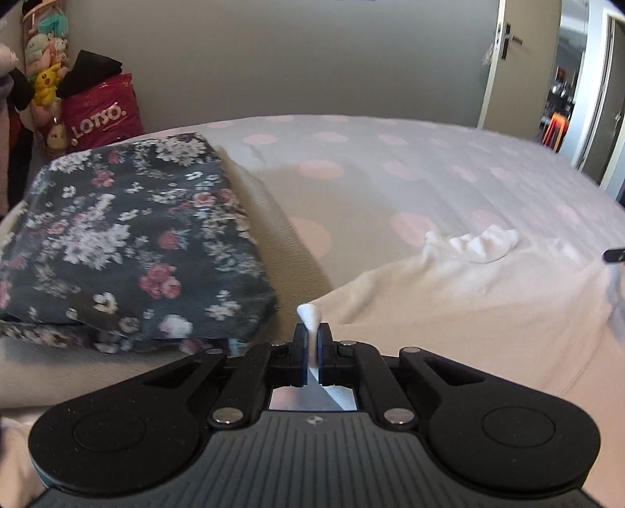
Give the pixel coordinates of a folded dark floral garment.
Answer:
(128, 242)

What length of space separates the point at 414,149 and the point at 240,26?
3.699ft

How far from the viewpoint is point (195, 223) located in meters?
0.200

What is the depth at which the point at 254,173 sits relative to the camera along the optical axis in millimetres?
430

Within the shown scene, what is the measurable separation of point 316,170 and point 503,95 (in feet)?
5.624

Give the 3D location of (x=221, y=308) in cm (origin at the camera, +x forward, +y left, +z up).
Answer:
(15.3, 5.1, -2.7)

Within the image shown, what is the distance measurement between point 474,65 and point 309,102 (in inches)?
42.16

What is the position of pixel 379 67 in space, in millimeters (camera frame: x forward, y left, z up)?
(1269, -346, 1017)

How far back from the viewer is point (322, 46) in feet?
3.822

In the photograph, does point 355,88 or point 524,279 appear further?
point 355,88

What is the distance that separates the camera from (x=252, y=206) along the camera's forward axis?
24.3cm

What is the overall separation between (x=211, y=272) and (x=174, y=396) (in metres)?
0.118

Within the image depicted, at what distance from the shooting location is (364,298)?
25.6 centimetres

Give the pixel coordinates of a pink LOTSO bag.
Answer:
(104, 117)

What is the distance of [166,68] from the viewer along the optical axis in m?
1.052

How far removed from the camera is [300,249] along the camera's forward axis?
0.735 ft

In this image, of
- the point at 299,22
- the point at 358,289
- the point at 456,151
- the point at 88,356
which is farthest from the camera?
the point at 299,22

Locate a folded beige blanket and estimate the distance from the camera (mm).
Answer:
(273, 218), 237 mm

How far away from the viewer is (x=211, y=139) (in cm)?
55.8

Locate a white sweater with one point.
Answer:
(469,288)

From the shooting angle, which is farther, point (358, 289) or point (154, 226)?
point (358, 289)
